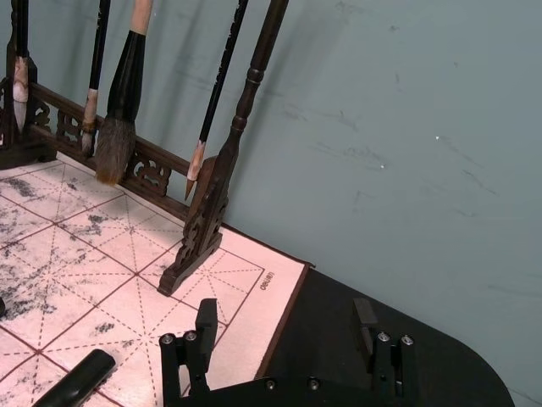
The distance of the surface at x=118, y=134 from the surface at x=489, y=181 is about 14.6 in.
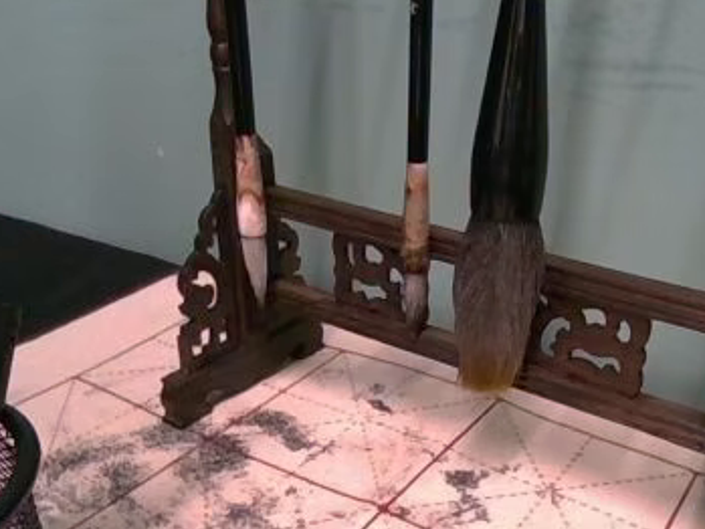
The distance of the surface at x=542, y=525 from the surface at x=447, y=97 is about 8.8 in.
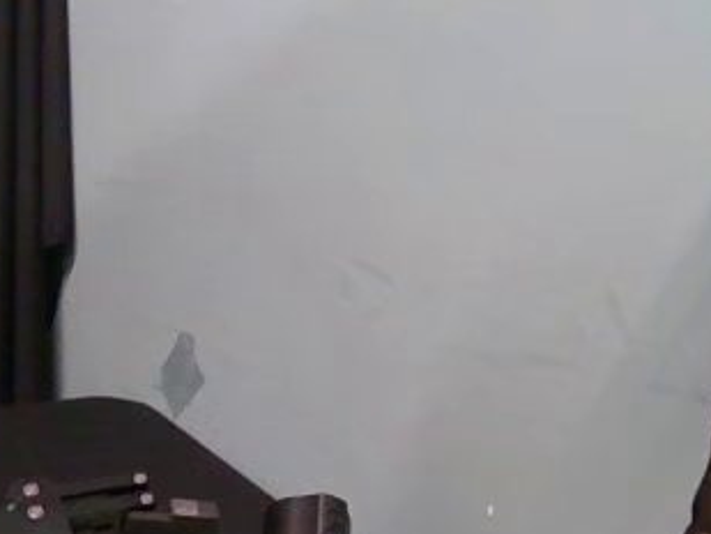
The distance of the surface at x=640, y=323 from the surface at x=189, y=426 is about 16.6 in.
